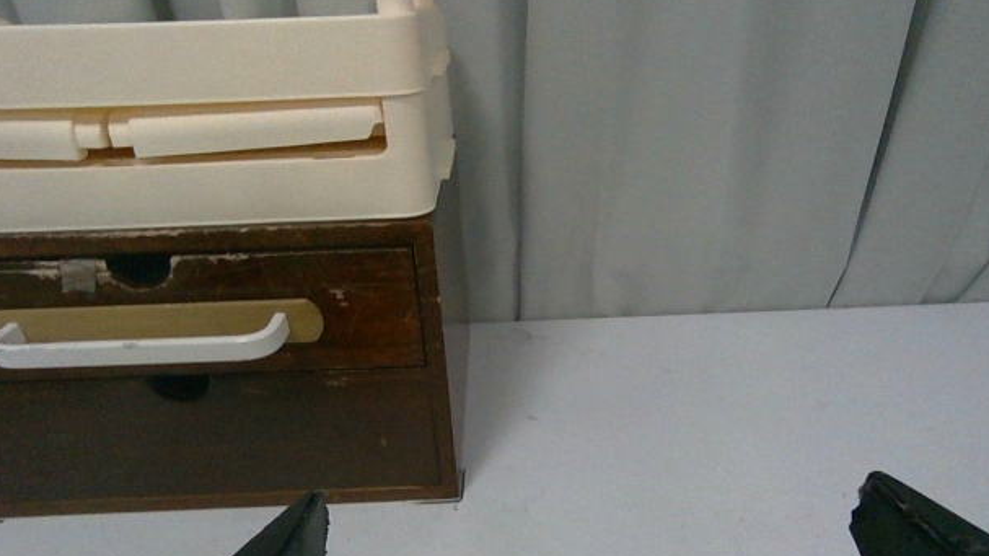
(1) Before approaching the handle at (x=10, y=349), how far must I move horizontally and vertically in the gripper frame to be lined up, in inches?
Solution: left 11.7 inches / down 4.6 inches
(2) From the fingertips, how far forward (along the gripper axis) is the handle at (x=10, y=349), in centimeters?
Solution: 24.4 centimeters
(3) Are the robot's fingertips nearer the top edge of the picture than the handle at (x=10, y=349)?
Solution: no
